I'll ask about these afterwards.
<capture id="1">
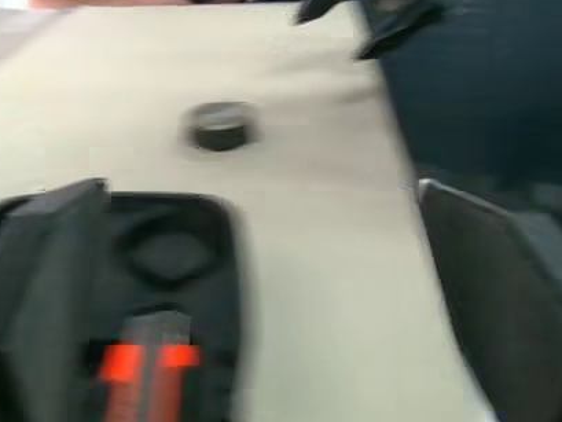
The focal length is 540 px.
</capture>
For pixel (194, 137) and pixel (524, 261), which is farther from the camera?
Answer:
Pixel (194, 137).
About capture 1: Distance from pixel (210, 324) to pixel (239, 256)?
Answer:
40 millimeters.
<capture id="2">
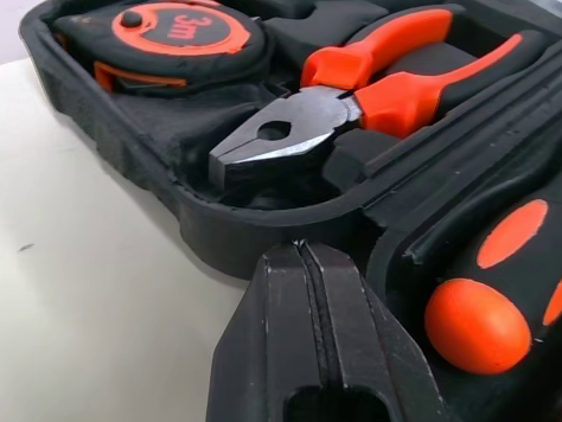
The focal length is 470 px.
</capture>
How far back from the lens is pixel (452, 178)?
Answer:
110 millimeters.
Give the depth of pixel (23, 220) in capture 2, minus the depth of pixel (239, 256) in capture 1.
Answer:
-122 millimeters.
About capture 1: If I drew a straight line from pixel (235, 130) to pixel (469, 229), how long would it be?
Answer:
310 millimeters.
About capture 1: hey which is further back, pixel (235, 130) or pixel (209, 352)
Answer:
Pixel (235, 130).
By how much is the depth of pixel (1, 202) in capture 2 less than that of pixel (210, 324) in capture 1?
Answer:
89 millimeters.
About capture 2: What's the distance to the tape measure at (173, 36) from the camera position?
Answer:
142 millimeters.
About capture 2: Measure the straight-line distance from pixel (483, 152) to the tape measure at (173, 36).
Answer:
93 millimeters.
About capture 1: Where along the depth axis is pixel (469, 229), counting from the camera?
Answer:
91 millimeters.
